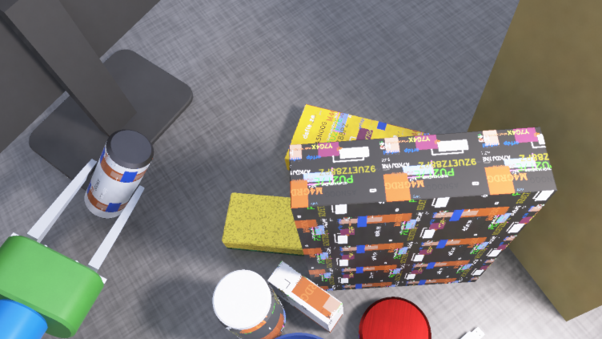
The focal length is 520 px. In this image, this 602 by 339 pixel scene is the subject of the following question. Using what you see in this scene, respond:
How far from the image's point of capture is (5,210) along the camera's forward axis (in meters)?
0.77

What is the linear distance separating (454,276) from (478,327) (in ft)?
0.22

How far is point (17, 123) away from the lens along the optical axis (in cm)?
66.9

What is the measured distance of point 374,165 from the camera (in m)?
0.42

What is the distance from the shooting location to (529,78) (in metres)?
0.47

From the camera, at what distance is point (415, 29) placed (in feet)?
2.77

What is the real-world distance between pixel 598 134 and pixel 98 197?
0.54 meters

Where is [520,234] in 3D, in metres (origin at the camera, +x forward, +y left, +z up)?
(0.630, -0.267, -0.079)

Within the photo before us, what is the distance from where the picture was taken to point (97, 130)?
0.80 metres

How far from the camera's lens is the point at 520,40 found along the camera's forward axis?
1.490 feet

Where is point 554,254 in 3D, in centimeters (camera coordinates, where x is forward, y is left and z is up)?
(58.0, -28.3, -9.5)

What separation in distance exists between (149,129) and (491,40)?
548 millimetres

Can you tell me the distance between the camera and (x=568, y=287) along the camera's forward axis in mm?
586

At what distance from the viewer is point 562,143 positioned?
47.0cm

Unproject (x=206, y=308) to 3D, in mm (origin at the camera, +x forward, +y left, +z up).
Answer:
(678, 122, -180)
